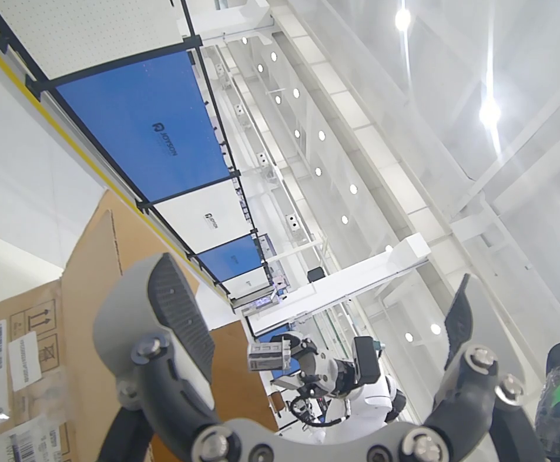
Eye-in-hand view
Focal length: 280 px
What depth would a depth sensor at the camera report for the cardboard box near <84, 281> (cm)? 27
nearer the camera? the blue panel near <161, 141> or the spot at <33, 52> spot at <33, 52>
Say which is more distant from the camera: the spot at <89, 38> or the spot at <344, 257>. spot at <344, 257>
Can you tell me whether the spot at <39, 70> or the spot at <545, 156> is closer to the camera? spot at <39, 70>
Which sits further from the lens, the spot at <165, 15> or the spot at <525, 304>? spot at <525, 304>
